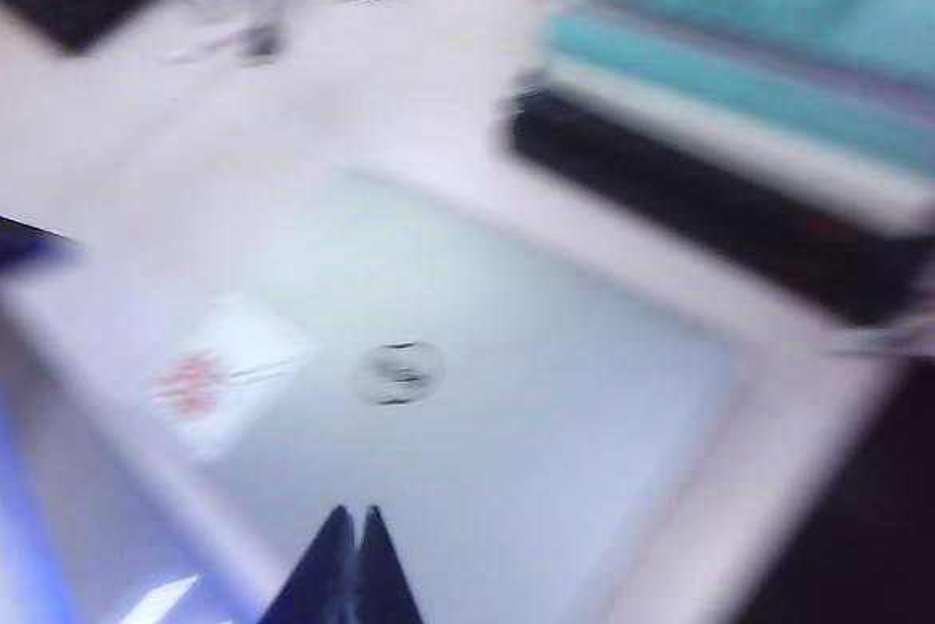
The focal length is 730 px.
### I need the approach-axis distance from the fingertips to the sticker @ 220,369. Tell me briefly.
Around 30.3 cm to go.

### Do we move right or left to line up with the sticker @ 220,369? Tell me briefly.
For the sticker @ 220,369, it's left.

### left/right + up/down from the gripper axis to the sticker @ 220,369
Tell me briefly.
Shift 13.7 cm to the left and 24.8 cm down.

